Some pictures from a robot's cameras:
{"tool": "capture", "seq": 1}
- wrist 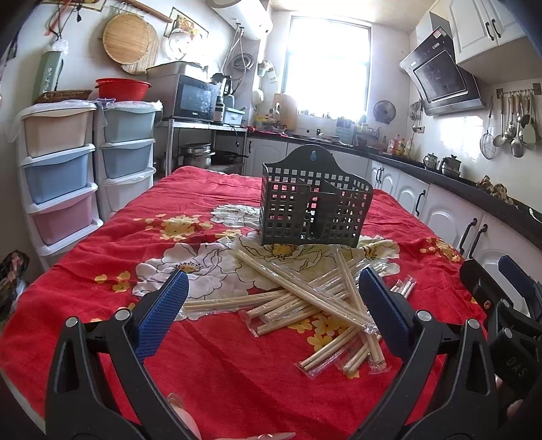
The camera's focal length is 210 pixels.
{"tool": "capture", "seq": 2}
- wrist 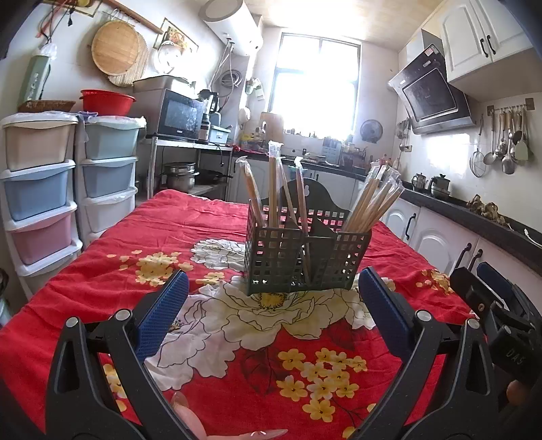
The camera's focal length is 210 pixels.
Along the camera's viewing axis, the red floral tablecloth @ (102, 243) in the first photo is 247 millimeters out.
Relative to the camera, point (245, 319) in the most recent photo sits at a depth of 224 millimeters.
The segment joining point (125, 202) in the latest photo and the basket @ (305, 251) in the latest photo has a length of 924 millimeters.
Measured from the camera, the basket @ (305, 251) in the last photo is 271 millimeters away.
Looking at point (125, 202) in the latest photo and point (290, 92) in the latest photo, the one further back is point (290, 92) in the latest photo.
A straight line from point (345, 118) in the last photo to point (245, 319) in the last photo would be 2699 millimeters long.
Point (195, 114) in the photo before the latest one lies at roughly 1101 millimeters from the camera.
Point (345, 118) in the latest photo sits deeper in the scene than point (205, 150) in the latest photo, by 332 millimeters.
